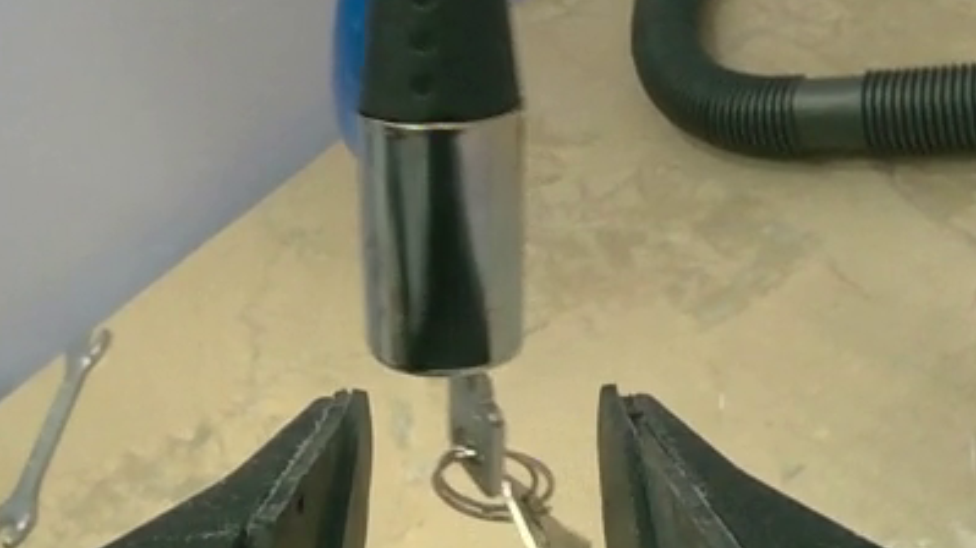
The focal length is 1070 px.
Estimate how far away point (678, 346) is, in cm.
54.5
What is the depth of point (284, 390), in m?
0.642
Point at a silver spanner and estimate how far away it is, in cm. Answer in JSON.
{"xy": [11, 522], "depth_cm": 65.2}
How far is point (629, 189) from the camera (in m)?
0.653
